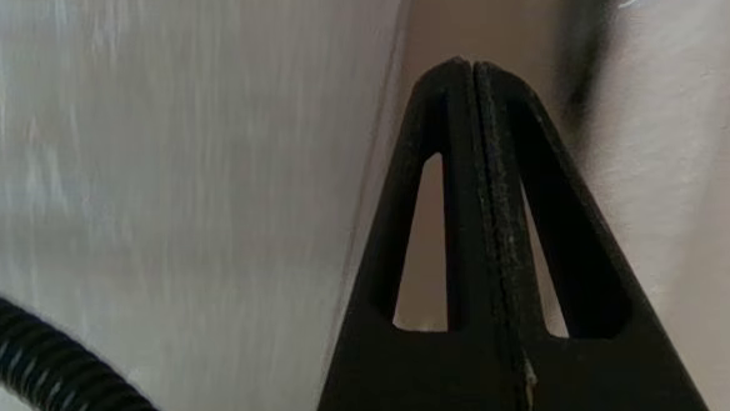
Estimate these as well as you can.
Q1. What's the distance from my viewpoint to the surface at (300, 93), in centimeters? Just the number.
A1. 28.2

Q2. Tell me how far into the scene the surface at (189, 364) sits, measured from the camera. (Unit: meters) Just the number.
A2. 0.352

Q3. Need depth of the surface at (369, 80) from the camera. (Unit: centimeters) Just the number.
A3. 28.4

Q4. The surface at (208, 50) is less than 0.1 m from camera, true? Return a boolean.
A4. False

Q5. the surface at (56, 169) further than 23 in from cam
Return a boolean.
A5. False

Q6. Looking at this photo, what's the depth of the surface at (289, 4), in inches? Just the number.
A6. 10.3

